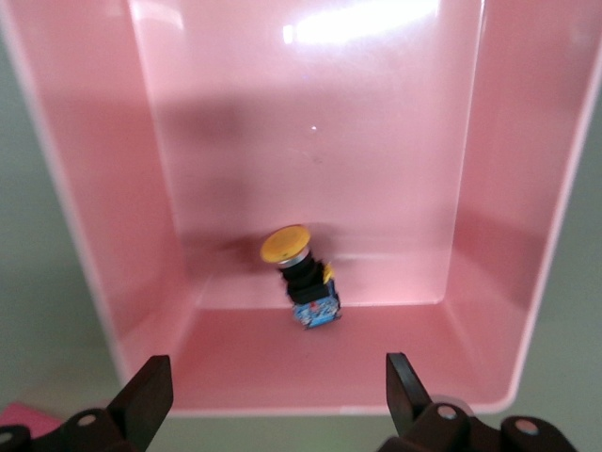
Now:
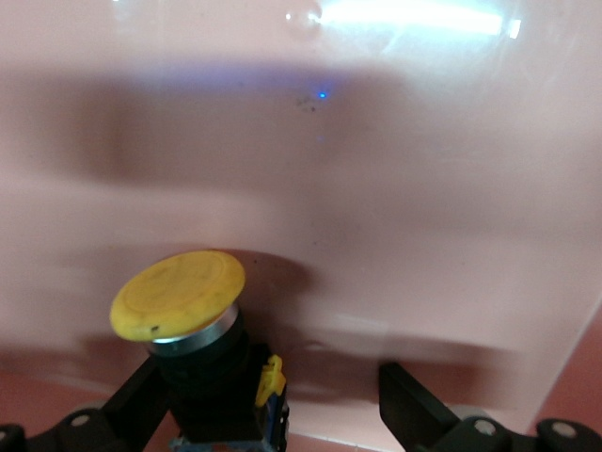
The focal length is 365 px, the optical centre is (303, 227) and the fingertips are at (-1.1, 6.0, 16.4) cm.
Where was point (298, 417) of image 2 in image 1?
[343, 296]
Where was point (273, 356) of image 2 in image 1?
[327, 264]
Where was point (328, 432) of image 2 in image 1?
[359, 300]
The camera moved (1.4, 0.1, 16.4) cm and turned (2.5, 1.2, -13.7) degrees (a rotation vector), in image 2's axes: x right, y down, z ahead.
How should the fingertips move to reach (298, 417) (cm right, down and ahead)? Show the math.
In image 1: (343, 296)
Lens distortion: small
Corrected for the turn = (343, 296) rotated by (-2.5, -1.2, 13.7) degrees = (316, 319)
Shift in y = 319 - 417 = -98 px
Pixels from centre = 319 - 227 = 92 px
Depth = (focal length · move down - pixels from centre · move ahead) / shift = (365 · 0.1 - 92 · 16.4) / (-98) = (36.5 - 1508.8) / (-98) = -1472.3 / (-98) = 15.0 cm
Right of the camera = (x - centre x) · depth / focal length = (298 - 303) · 15.0 / 365 = -0.2 cm
Down from the camera = (y - centre y) · depth / focal length = (417 - 227) · 15.0 / 365 = 7.8 cm
From the fingertips = (right, down, depth) - fingertips = (-0.2, 7.8, 15.0) - (-1.1, 6.0, 16.4) = (0.9, 1.8, -1.4) cm
Would the fingertips close on that exact spot? maybe
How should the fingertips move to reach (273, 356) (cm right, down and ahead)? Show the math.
In image 1: (327, 264)
Lens distortion: small
Corrected for the turn = (327, 264) rotated by (-2.5, -1.2, 13.7) degrees = (308, 284)
Shift in y = 284 - 356 = -72 px
Pixels from centre = 284 - 227 = 57 px
Depth = (focal length · move down - pixels from centre · move ahead) / shift = (365 · 0.1 - 57 · 16.4) / (-72) = (36.5 - 934.8) / (-72) = -898.3 / (-72) = 12.5 cm
Right of the camera = (x - centre x) · depth / focal length = (273 - 303) · 12.5 / 365 = -1.0 cm
Down from the camera = (y - centre y) · depth / focal length = (356 - 227) · 12.5 / 365 = 4.4 cm
From the fingertips = (right, down, depth) - fingertips = (-1.0, 4.4, 12.5) - (-1.1, 6.0, 16.4) = (0.1, -1.6, -3.9) cm
Would the fingertips close on that exact spot? no
